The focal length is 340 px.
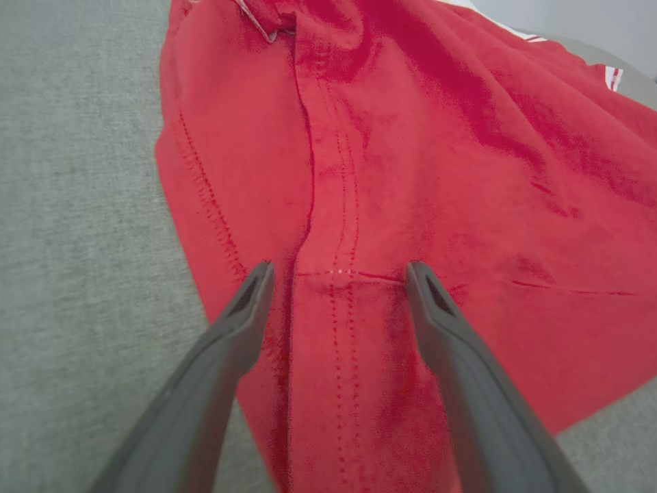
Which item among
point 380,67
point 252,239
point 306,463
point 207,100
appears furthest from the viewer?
point 380,67

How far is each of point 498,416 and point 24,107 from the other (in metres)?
0.184

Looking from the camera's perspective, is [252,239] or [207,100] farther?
[207,100]

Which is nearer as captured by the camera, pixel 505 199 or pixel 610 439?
pixel 610 439

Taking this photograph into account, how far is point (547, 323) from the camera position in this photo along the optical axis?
0.432 feet

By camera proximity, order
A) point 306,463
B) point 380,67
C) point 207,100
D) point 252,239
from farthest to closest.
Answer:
point 380,67 → point 207,100 → point 252,239 → point 306,463

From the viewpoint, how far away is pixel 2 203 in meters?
0.104

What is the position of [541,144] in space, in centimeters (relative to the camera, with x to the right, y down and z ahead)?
(11.6, -5.5, 17.7)

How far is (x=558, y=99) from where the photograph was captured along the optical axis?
0.190 metres

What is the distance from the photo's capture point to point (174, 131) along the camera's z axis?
13.1 centimetres

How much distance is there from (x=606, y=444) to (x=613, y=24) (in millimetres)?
875

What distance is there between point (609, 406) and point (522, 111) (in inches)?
6.25

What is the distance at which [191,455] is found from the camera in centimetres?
5.8

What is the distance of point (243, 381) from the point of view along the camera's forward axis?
0.096 m

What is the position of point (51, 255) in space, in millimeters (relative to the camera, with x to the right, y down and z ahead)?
(-83, 3, 99)

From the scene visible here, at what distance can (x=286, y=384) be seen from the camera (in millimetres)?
99

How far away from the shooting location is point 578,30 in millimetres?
616

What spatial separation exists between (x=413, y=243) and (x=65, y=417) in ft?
0.392

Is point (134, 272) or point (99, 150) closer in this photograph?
point (134, 272)

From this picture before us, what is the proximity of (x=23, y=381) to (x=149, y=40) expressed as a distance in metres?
0.165

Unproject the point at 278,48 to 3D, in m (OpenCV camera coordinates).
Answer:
(-0.026, -0.107, 0.183)

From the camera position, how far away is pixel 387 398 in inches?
3.94
